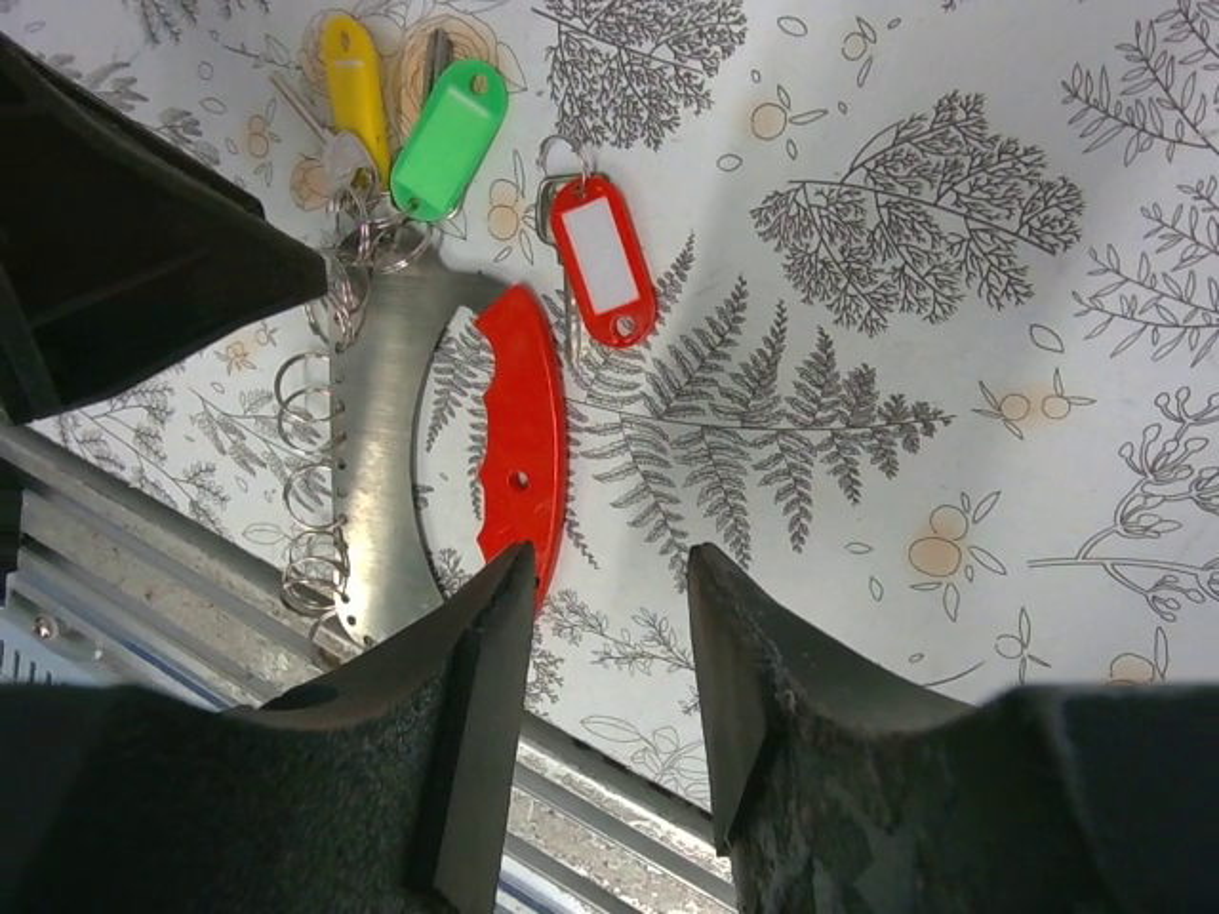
Input: Going sideways from the right border of the picture to the red-tagged key at (591, 218), would the path cross the yellow-tagged key at (349, 56)'s horizontal position?
(a) yes
(b) no
Output: b
Input: A person stands across from the camera looking straight at it. To that person, is the red-tagged key at (591, 218) on the left or right side of the yellow-tagged key at (349, 56)?
(a) left
(b) right
Output: a
